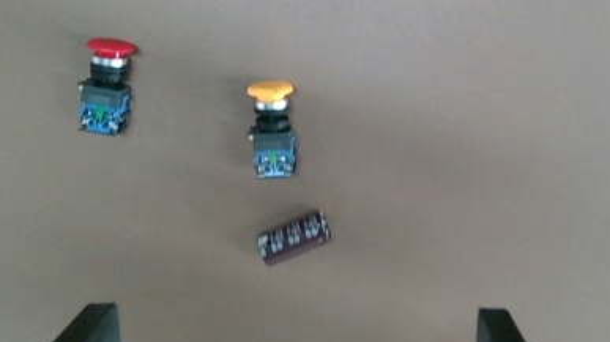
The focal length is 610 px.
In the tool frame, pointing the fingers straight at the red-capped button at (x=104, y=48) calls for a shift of 184 mm left and 64 mm up.
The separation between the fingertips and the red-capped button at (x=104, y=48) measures 402 mm.
